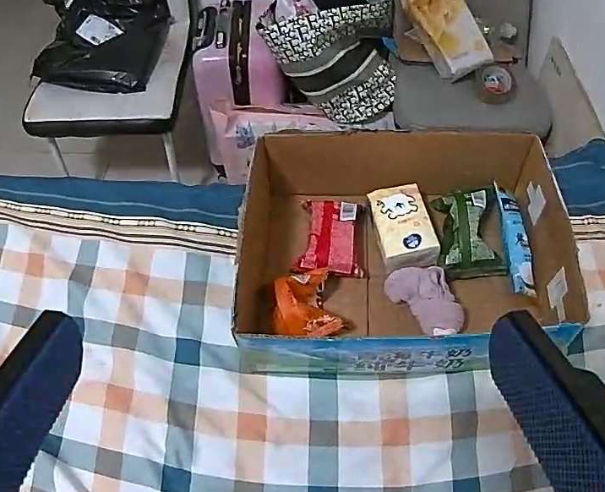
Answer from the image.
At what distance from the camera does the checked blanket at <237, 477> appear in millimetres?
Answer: ~472 mm
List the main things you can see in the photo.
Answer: There is a cardboard box holding several packets and a bundle of cloth, a checked bed cover, a suitcase, a patterned bag, a black plastic bag, a roll of tape and two chairs.
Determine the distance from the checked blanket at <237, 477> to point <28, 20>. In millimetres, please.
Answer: ~2462 mm
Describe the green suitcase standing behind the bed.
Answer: The suitcase behind the bed is pink, not green.
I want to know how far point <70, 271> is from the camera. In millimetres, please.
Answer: ~590 mm
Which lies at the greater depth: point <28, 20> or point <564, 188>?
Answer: point <28, 20>
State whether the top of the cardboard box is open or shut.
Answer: Open at the top.
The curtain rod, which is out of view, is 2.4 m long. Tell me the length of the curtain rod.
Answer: The curtain rod is 2.4 m long.
